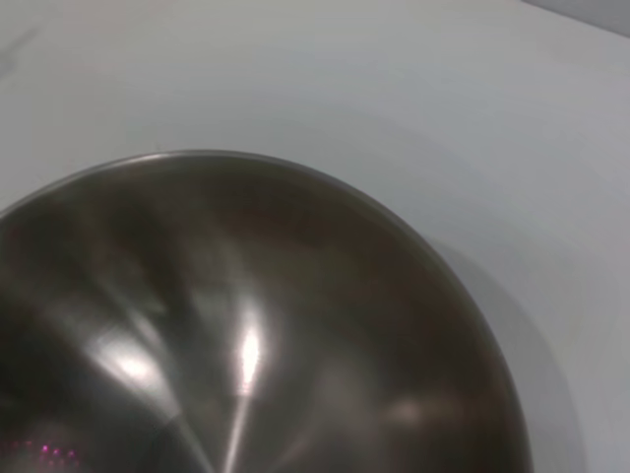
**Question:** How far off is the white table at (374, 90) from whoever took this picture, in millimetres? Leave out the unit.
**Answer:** 344

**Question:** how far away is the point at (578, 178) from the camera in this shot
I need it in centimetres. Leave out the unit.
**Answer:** 30.7

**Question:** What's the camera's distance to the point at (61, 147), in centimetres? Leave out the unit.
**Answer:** 33.8

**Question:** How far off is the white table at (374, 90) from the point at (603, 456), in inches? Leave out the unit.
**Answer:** 8.6

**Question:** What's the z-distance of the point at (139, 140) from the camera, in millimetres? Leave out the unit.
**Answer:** 336

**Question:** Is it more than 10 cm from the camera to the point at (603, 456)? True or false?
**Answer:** True

